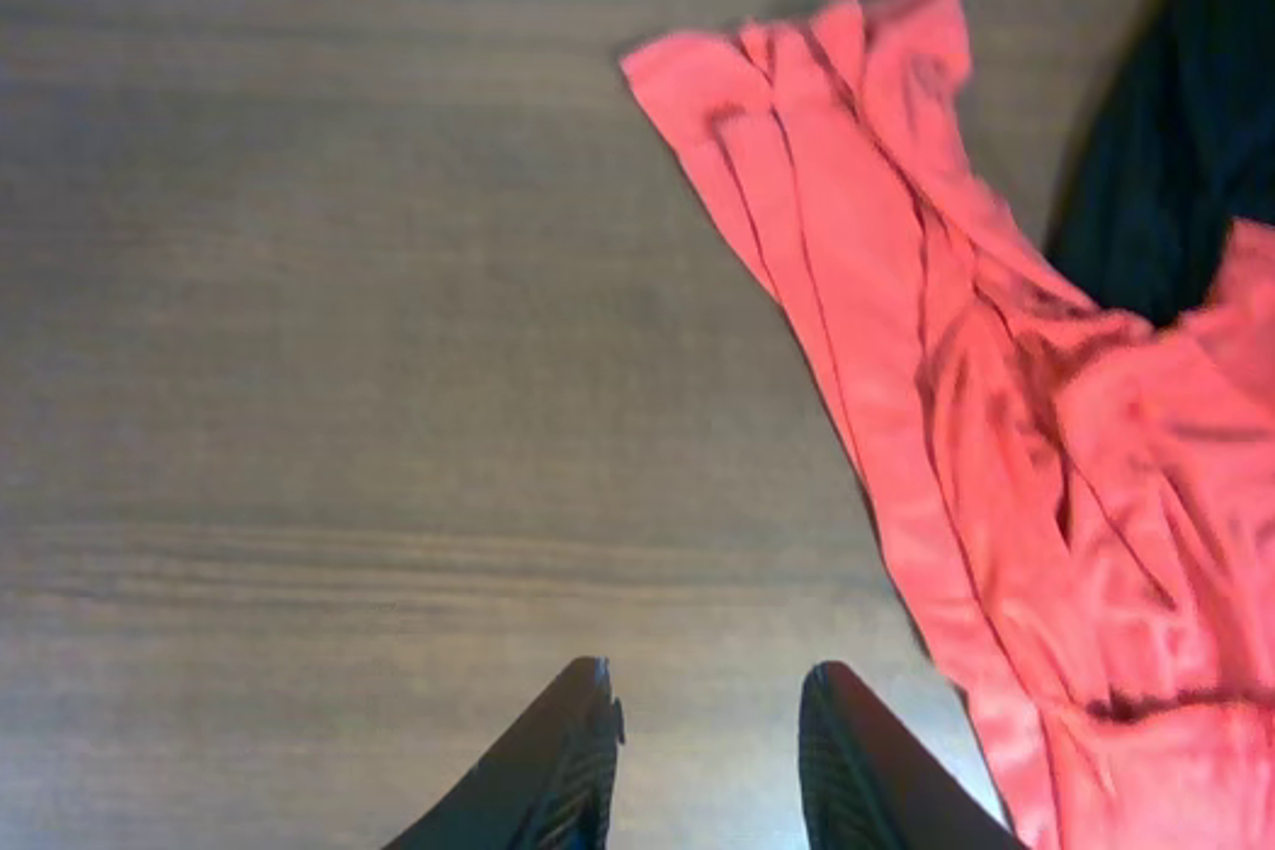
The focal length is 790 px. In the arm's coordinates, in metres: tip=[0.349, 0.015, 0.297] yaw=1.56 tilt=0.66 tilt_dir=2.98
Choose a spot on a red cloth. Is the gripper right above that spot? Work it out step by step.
Red cloth: at (1145, 486)
Going straight down, the gripper lands at: (633, 613)
Offset right in the image ~ 0.261 m
Offset up in the image ~ 0.065 m
Image right, in the arm's axes = (cos(yaw), sin(yaw)) = (cos(1.56), sin(1.56)) = (0.011, 1.000)
Image up, in the arm's axes = (-sin(yaw), cos(yaw)) = (-1.000, 0.011)
Move = offset right * image right + offset up * image up = 0.261 * (0.011, 1.000) + 0.065 * (-1.000, 0.011) = (-0.062, 0.262) m
Target = tip + move = (0.349, 0.015) + (-0.062, 0.262) = (0.287, 0.277) m
Length of the move = sqrt((-0.062)**2 + 0.262**2) = 0.269 m
Lined up (within 0.02 m)? 0.269 >= 0.02, so no
